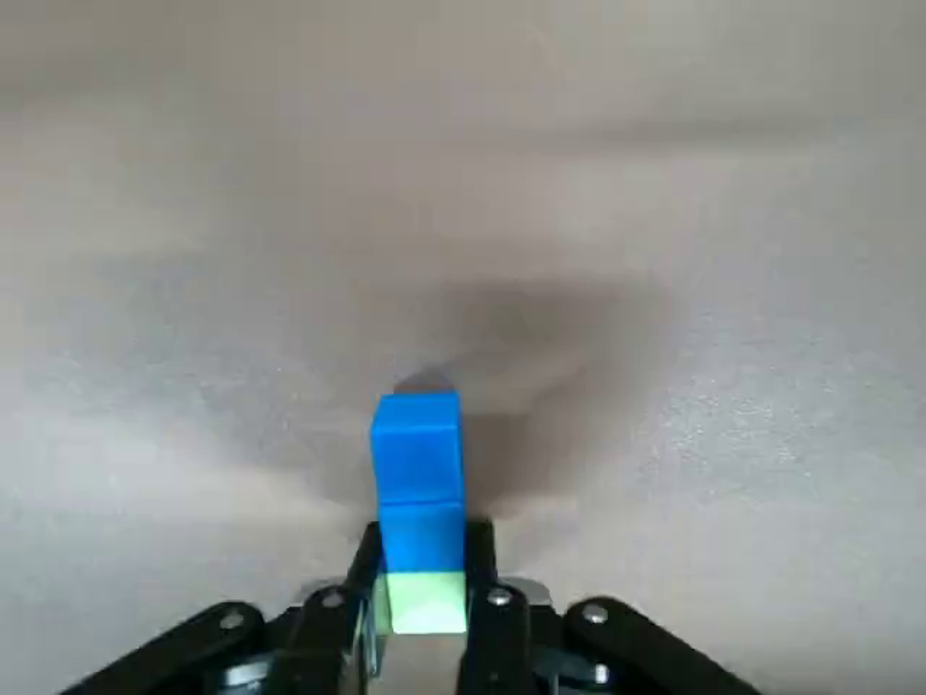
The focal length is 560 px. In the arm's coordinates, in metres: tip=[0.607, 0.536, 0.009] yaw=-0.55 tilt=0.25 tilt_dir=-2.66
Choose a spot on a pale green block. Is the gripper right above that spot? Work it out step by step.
Pale green block: at (428, 601)
Where the gripper would land: (434, 546)
Offset right in the image ≈ 0.003 m
Offset up in the image ≈ 0.003 m
Image right, in the arm's axes = (cos(yaw), sin(yaw)) = (cos(-0.55), sin(-0.55)) = (0.853, -0.523)
Image up, in the arm's axes = (-sin(yaw), cos(yaw)) = (0.523, 0.853)
Move = offset right × image right + offset up × image up = 0.003 × (0.853, -0.523) + 0.003 × (0.523, 0.853) = (0.004, 0.001) m
Target = tip + move = (0.607, 0.536) + (0.004, 0.001) = (0.611, 0.537) m
Distance to move = √(0.004² + 0.001²) = 0.004 m
Lined up (within 0.02 m)? 0.004 < 0.02, so yes
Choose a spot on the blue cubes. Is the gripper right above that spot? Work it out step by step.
Blue cubes: at (420, 465)
Where the gripper would land: (434, 546)
Offset right in the image ≈ 0.002 m
Offset up in the image ≈ 0.039 m
Image right, in the arm's axes = (cos(yaw), sin(yaw)) = (cos(-0.55), sin(-0.55)) = (0.853, -0.523)
Image up, in the arm's axes = (-sin(yaw), cos(yaw)) = (0.523, 0.853)
Move = offset right × image right + offset up × image up = 0.002 × (0.853, -0.523) + 0.039 × (0.523, 0.853) = (0.022, 0.032) m
Target = tip + move = (0.607, 0.536) + (0.022, 0.032) = (0.629, 0.568) m
Distance to move = √(0.022² + 0.032²) = 0.039 m
Lined up (within 0.02 m)? 0.039 ≥ 0.02, so no
